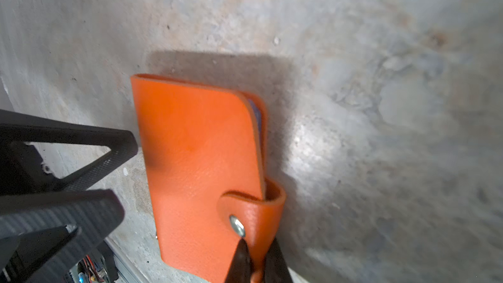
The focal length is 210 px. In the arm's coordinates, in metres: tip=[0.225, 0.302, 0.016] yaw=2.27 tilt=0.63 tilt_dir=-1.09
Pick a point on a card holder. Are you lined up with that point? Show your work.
Card holder: pixel (197, 159)
Where the gripper would land if it went straight down: (260, 238)
Error right in the image ≈ -0.024 m
Error up in the image ≈ 0.037 m
Image right, in the arm's axes = (cos(yaw), sin(yaw)) = (cos(2.27), sin(2.27)) = (-0.644, 0.765)
Image up, in the arm's axes = (-sin(yaw), cos(yaw)) = (-0.765, -0.644)
Move = error right × image right + error up × image up = -0.024 × (-0.644, 0.765) + 0.037 × (-0.765, -0.644) = (-0.013, -0.042) m
New position = tip + move = (0.225, 0.302) + (-0.013, -0.042) = (0.212, 0.260) m
Distance to move = √((-0.013)² + (-0.042)²) = 0.044 m
Lined up (within 0.02 m)? 0.044 ≥ 0.02, so no
